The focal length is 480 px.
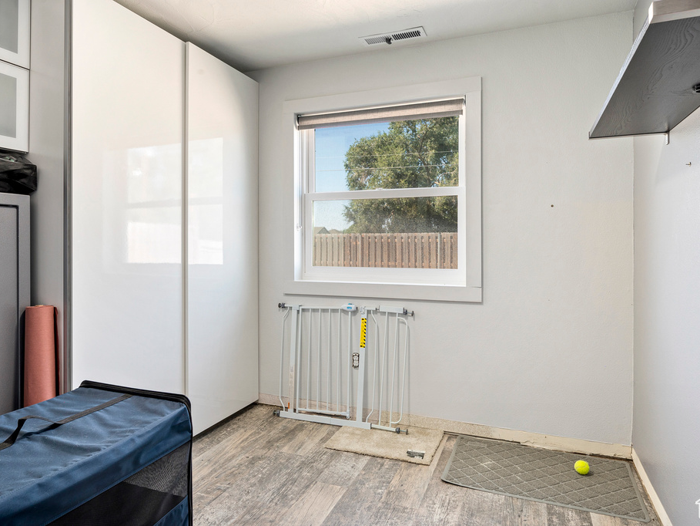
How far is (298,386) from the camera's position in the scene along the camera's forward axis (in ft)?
10.7

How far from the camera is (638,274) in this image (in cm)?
246

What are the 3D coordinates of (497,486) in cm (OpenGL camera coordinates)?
(70, -106, -229)

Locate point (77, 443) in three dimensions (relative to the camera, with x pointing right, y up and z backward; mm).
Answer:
(-660, -437, -1135)

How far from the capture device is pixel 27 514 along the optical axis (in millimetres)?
946

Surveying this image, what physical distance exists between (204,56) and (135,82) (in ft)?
1.98

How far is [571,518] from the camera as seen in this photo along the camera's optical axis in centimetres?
203

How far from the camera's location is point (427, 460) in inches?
99.9

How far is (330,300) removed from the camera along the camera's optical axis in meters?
3.22

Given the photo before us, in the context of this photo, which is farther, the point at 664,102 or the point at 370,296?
the point at 370,296

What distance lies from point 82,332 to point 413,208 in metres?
2.03

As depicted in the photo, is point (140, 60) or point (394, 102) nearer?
point (140, 60)

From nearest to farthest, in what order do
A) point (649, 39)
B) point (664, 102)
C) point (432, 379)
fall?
1. point (649, 39)
2. point (664, 102)
3. point (432, 379)

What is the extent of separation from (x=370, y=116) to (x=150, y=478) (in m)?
2.52

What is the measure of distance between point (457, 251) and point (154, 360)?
6.21 feet

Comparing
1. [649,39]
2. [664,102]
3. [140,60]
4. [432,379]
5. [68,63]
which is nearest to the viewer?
[649,39]

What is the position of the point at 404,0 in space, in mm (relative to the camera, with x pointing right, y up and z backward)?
(276, 1332, -2434)

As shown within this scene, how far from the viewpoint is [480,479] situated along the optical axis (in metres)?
2.35

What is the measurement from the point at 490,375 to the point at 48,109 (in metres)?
2.66

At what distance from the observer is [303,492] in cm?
222

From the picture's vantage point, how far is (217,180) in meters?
2.92

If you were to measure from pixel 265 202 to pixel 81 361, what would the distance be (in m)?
1.67

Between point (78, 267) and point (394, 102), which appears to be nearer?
point (78, 267)
